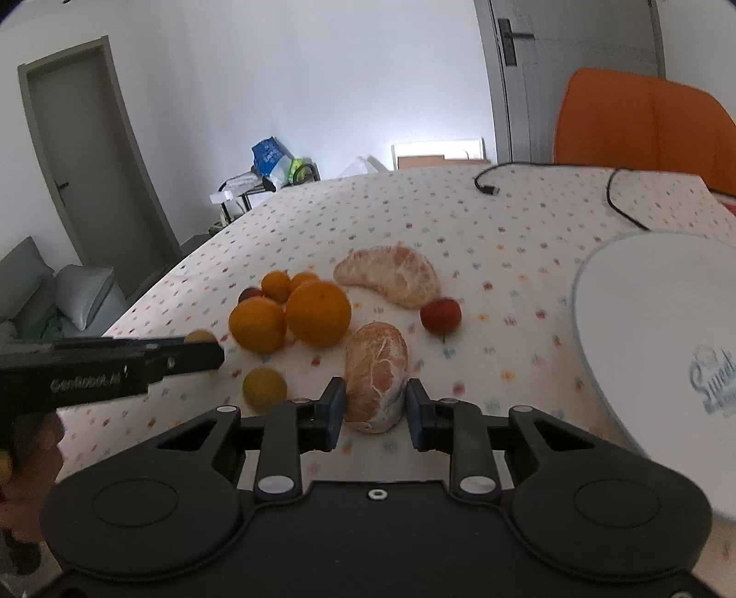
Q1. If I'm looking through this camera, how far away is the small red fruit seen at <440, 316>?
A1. 19.7 cm

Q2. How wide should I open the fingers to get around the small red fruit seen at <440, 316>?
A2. 2.4 cm

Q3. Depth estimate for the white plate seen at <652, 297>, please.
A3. 16.5 cm

